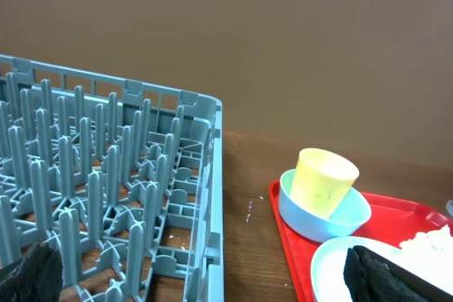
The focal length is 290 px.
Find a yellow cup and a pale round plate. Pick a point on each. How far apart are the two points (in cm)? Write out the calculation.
Yellow cup: pixel (326, 174), depth ≈ 34.3 cm
Pale round plate: pixel (332, 298), depth ≈ 28.5 cm
Difference across the image ≈ 12.2 cm
Depth difference = 34.3 − 28.5 = 5.8 cm
Distance = √(difference across the image² + depth difference²) = √(12.2² + 5.8²) = 13.5 cm
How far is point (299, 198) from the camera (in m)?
0.378
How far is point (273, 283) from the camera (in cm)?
30.2
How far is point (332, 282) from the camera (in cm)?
30.7
